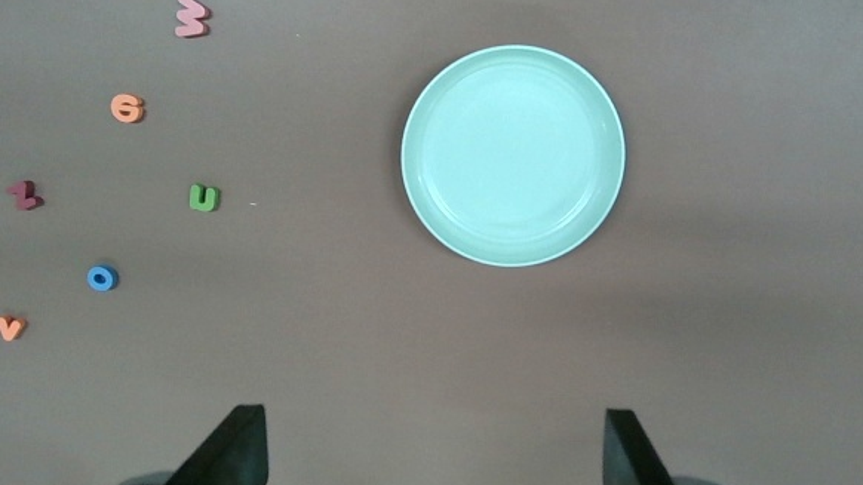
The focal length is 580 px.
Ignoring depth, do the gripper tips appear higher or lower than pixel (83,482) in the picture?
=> higher
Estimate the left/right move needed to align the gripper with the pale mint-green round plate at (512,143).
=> 1.8 inches to the right
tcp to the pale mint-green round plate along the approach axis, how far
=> 14.7 inches
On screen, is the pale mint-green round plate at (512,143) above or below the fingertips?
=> above
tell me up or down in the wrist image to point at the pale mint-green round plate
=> up
